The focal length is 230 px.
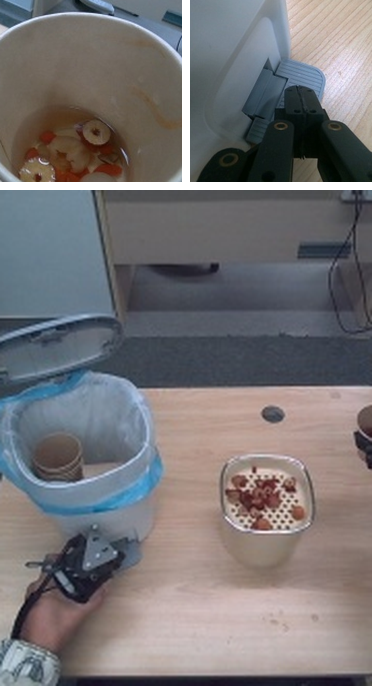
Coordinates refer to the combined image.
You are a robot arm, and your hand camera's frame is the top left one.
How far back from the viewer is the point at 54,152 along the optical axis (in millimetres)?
126

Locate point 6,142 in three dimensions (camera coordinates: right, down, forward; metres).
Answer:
(-0.038, 0.023, 0.102)

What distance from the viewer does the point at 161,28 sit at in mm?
1984

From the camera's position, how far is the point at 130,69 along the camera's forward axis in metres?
0.107

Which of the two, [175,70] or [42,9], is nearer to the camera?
[175,70]

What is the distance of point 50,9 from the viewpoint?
1777mm

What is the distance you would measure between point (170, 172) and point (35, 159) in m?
0.071

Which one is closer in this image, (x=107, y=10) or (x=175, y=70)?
(x=175, y=70)

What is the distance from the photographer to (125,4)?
1388 millimetres

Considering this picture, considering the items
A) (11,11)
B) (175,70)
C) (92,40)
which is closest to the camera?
(175,70)

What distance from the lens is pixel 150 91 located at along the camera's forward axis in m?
0.100

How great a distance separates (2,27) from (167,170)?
1.434 ft

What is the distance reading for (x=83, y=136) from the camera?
135 millimetres

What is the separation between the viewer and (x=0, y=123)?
92 millimetres

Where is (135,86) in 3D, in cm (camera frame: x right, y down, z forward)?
(1.9, -0.2, 10.9)

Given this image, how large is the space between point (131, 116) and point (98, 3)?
193.2 cm

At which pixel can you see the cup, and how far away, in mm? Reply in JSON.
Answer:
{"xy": [88, 109], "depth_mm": 146}

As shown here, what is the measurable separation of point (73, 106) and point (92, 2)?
6.283 feet
